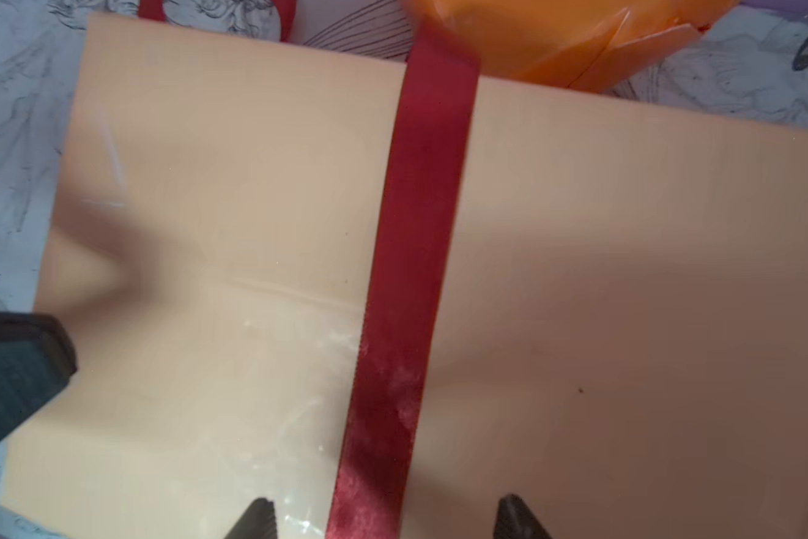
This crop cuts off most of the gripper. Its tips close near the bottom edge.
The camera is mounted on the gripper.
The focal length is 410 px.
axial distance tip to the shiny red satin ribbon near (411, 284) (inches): 1.5
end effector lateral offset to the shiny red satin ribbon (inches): right 0.3
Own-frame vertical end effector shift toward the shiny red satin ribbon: up
